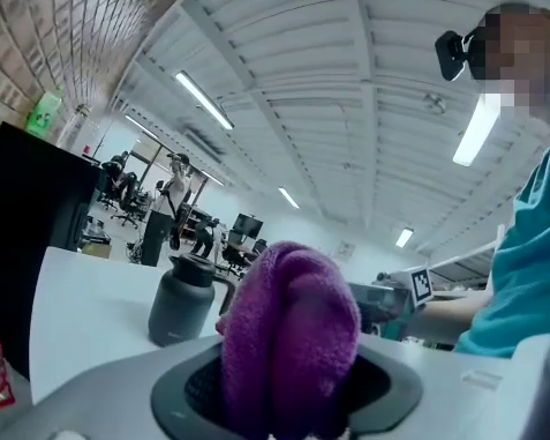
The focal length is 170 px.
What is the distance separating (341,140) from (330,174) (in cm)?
114.5

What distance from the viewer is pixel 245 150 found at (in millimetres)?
4393

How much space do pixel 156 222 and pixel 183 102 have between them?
104.55 inches

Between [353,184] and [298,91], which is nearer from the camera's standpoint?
[298,91]

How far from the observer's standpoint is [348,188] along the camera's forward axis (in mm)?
3725

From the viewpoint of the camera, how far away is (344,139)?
2.450 m

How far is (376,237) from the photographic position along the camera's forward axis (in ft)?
15.559

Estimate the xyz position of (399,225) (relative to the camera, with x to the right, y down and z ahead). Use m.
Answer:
(3.146, 0.062, 3.871)

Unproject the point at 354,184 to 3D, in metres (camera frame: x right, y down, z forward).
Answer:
(1.622, -0.767, 3.421)

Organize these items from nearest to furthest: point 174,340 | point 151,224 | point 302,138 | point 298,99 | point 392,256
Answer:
point 174,340, point 151,224, point 298,99, point 302,138, point 392,256

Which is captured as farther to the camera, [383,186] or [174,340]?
[383,186]

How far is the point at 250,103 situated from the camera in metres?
2.613

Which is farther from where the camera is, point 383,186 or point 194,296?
point 383,186

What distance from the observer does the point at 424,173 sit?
207.7 centimetres

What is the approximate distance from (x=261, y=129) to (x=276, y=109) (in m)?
0.768

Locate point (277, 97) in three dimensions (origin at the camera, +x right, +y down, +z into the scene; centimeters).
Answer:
(2.5, -174.4, 228.2)

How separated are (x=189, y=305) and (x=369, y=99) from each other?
2.104m

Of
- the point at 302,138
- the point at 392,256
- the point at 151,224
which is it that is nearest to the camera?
the point at 151,224

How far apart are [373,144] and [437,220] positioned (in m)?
2.278

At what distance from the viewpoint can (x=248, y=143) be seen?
3.974m

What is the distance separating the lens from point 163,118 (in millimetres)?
3857

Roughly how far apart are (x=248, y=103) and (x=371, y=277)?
499.9 centimetres

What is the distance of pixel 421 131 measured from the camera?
1.567 m
